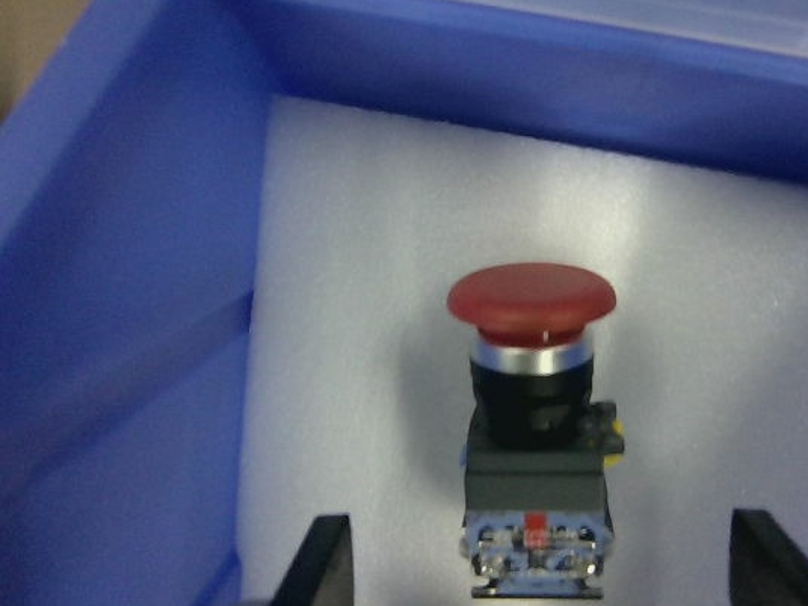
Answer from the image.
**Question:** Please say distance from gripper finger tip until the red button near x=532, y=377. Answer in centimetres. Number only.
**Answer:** 3.7

